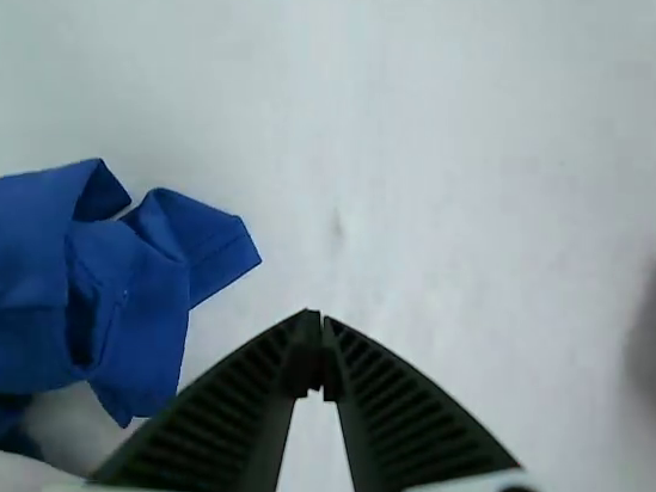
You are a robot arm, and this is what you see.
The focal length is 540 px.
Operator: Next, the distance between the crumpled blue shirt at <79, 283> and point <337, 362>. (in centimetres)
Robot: A string stretched from the crumpled blue shirt at <79, 283> to point <337, 362> would measure 9.6 cm.
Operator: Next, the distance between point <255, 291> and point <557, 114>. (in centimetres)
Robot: A string stretched from point <255, 291> to point <557, 114> would measure 13.3 cm.
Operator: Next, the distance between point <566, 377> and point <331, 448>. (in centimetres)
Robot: A string stretched from point <566, 377> to point <331, 448> would measure 9.7 cm.
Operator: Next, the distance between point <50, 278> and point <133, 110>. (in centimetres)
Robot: A string stretched from point <50, 278> to point <133, 110> would measure 8.7 cm.
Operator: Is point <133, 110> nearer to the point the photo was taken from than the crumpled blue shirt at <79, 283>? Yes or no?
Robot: no
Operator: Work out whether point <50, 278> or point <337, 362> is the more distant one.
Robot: Out of point <50, 278> and point <337, 362>, the one further from the camera is point <50, 278>.
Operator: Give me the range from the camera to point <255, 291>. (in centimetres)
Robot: The camera is separated from point <255, 291> by 21.9 cm.
